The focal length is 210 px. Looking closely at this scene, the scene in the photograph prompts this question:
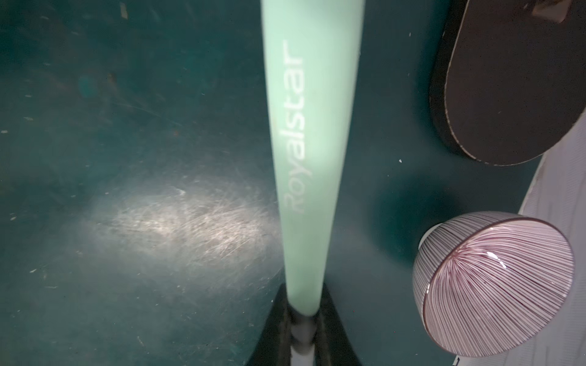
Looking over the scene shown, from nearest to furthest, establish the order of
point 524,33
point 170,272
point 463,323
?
point 524,33
point 463,323
point 170,272

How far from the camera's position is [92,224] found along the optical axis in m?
0.181

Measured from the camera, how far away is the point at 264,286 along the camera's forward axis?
206 millimetres

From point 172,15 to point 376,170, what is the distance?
0.193 m

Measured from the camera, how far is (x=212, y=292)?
0.205m

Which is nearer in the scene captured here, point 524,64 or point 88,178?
point 524,64

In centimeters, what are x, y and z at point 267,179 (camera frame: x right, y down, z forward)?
(-2.8, 0.0, 18.0)

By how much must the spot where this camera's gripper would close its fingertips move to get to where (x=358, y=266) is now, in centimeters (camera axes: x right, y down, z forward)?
(5.8, 3.1, 11.0)

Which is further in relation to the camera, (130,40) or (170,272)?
(170,272)

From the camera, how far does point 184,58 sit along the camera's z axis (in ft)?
0.505

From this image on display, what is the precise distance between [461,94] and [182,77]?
0.211 m

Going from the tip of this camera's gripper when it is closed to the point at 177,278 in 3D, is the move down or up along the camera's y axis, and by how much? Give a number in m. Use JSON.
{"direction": "down", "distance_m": 0.040}

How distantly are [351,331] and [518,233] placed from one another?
0.571 feet

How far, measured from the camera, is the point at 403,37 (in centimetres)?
15.8

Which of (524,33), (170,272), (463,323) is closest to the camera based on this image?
(524,33)

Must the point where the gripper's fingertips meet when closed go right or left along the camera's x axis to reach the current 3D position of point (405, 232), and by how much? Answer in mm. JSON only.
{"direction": "right", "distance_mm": 101}

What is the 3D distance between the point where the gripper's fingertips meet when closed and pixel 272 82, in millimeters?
86

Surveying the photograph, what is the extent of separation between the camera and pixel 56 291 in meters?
0.195

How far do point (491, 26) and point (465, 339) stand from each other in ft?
0.722

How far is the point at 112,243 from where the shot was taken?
0.611 ft

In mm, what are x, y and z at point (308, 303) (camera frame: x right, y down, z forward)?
(3, 42, 74)

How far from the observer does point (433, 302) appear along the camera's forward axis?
16.2cm

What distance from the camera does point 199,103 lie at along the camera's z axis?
0.162 metres

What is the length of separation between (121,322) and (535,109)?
0.412 meters

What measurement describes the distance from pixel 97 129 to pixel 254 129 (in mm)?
124

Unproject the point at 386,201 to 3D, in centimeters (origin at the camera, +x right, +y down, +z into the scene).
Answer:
(8.1, 2.0, 19.0)
